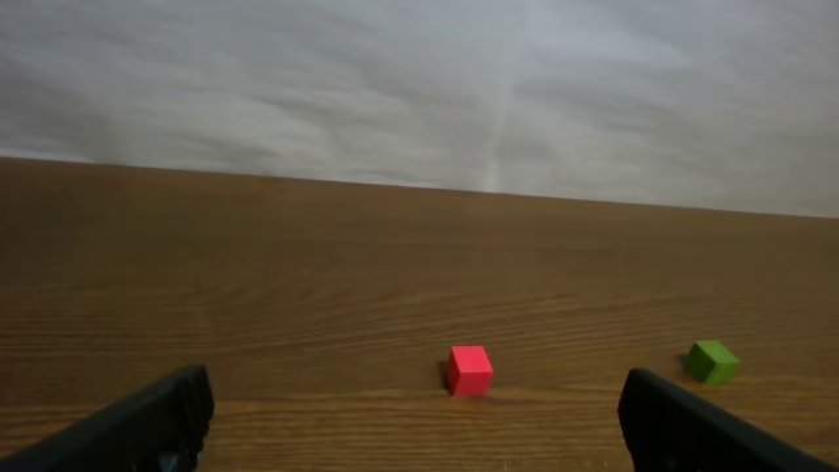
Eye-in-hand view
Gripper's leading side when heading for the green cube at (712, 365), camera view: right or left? right
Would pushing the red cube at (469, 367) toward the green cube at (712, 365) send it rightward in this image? yes
